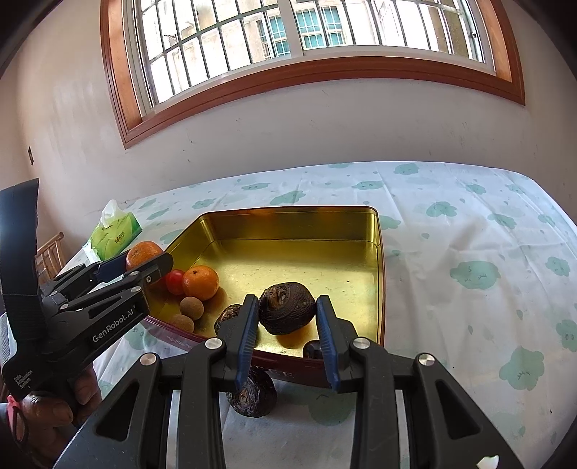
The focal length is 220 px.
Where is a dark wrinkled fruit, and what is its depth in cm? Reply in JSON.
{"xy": [287, 306], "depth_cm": 11.5}
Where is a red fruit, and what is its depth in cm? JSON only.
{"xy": [175, 276], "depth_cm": 23.7}
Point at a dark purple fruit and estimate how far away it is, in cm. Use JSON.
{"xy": [227, 311], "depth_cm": 18.1}
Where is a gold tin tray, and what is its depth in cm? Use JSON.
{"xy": [329, 249], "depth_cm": 26.3}
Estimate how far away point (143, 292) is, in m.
0.116
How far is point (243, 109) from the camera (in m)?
0.576
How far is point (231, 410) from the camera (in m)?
0.133
